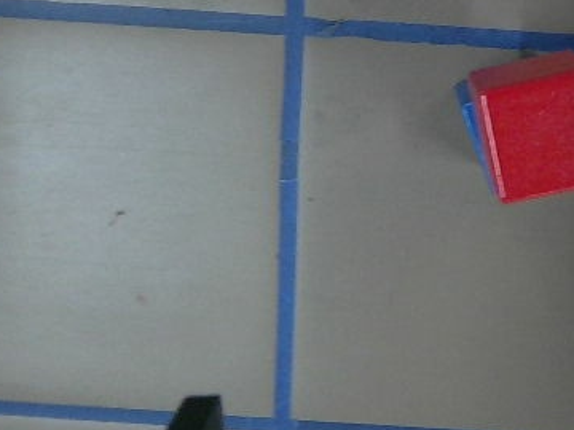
end effector aim correction toward the red block - Right by 4.8 cm and up by 5.5 cm.
the red block ahead of fingertips along the gripper's axis - 14.7 cm.
